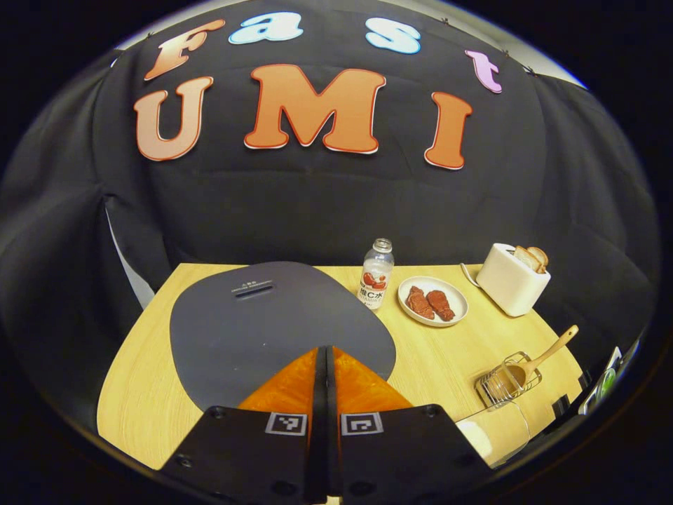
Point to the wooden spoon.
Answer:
(542, 357)

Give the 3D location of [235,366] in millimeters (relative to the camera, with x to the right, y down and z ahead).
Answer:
(-83, 110, 153)

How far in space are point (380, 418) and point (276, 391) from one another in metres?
0.06

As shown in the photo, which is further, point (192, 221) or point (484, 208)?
point (484, 208)

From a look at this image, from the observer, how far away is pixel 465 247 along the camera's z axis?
0.79 metres

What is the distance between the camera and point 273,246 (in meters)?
0.70

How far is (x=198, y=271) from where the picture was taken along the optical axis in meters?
0.62

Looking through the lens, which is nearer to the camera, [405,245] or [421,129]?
[421,129]

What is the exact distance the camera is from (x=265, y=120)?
1.535 ft

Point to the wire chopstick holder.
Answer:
(502, 382)

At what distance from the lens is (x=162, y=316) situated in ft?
1.35

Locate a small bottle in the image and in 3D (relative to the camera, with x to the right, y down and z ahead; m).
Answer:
[376,274], at (0.082, 0.051, 0.448)

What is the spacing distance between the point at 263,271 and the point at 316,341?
0.469 ft

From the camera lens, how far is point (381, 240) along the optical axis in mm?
448

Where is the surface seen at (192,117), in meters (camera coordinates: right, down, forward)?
(-0.396, -0.440, 0.423)

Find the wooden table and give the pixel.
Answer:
[153,393]

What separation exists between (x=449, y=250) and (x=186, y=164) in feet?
3.15

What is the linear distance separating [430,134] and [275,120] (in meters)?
0.44

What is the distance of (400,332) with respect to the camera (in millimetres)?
448

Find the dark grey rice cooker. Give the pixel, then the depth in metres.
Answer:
(265, 316), 0.213 metres

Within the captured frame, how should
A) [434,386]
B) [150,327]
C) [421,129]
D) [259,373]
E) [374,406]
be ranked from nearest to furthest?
[374,406], [259,373], [434,386], [150,327], [421,129]

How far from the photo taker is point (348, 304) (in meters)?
0.24

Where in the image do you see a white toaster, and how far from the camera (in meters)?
(512, 280), 0.482 meters
